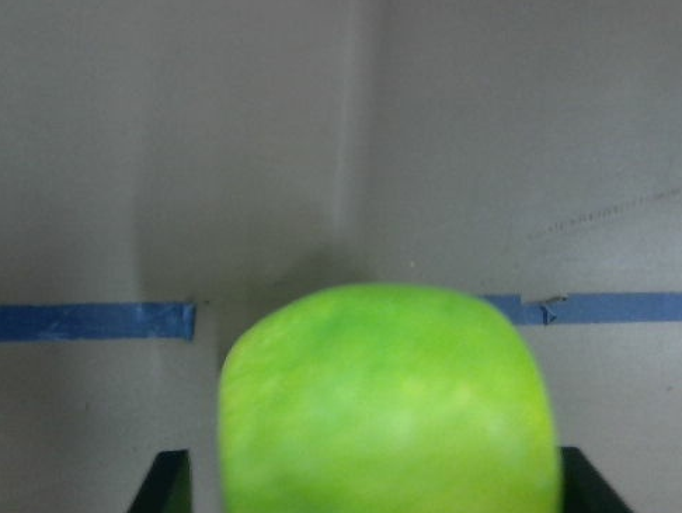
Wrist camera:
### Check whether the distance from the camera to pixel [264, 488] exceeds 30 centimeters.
Nope

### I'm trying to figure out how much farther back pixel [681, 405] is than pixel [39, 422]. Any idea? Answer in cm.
by 6.0 centimeters

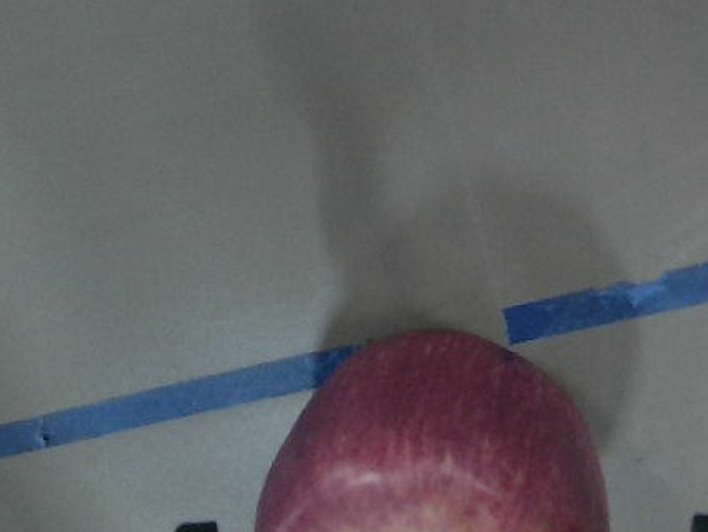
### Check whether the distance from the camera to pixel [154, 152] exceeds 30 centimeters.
Nope

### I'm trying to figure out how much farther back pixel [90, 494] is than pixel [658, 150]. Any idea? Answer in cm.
by 5.8 centimeters

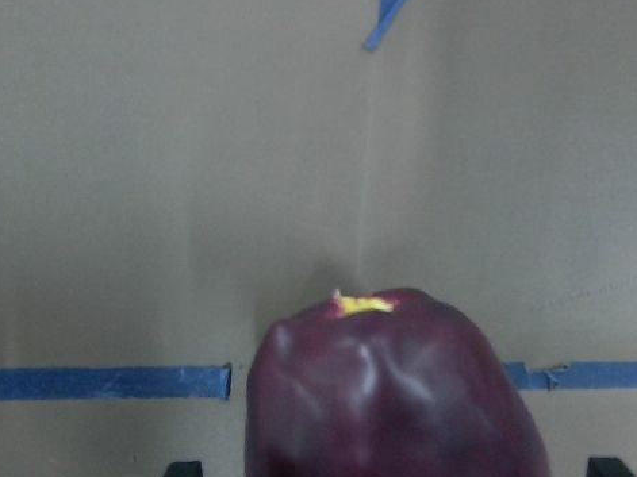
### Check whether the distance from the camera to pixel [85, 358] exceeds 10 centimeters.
Yep

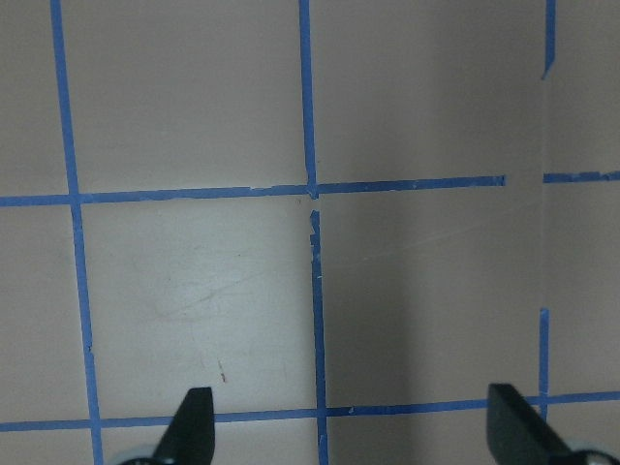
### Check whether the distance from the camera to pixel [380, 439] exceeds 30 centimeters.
Yep

